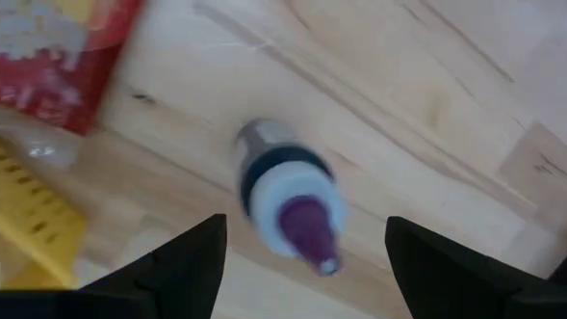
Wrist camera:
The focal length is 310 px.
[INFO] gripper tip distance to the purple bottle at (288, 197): 2.3 cm
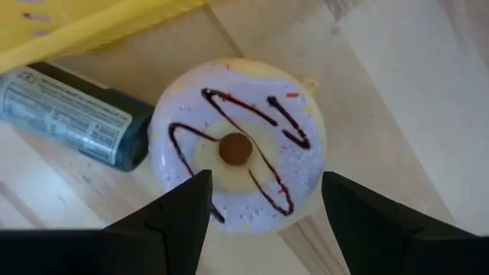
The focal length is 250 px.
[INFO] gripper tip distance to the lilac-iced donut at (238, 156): 1.7 cm
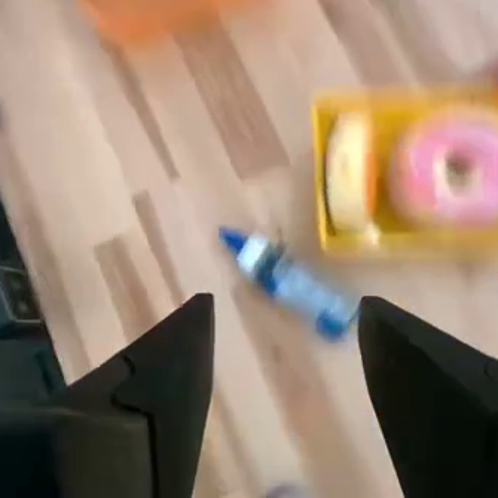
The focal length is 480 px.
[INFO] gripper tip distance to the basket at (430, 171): 26.1 cm
